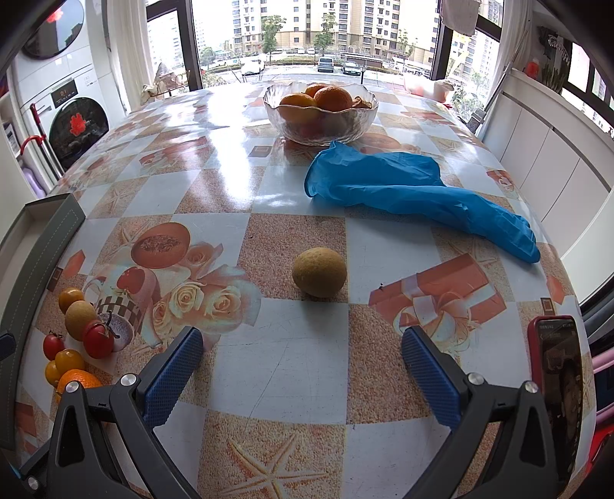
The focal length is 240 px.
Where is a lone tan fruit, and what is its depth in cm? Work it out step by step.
Pixel: (319, 271)
Edges: (294, 261), (344, 283)
Span in the image = sqrt((344 - 294)**2 + (283 - 261)**2) = 55 px
Real span ~ 2.7 cm
Depth = focal length * real span / span in the image = 240 * 2.7 / 55 = 11.8 cm
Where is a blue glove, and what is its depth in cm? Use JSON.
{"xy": [414, 192], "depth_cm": 14.3}
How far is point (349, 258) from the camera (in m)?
0.140
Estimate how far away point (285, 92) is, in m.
0.232
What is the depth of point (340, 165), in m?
0.159
